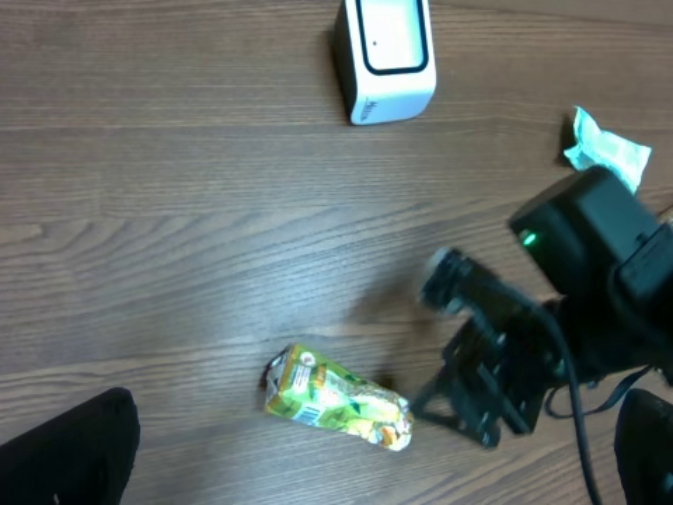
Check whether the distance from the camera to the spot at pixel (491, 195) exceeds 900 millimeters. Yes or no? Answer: No.
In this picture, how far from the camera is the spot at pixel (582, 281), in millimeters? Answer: 257 millimeters.
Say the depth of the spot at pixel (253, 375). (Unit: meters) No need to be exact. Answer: 0.43 meters.
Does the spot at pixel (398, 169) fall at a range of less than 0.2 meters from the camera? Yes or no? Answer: No.
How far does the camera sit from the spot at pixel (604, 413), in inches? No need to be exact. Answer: 20 inches.
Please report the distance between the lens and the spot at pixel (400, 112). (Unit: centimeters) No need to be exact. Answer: 49 centimeters.
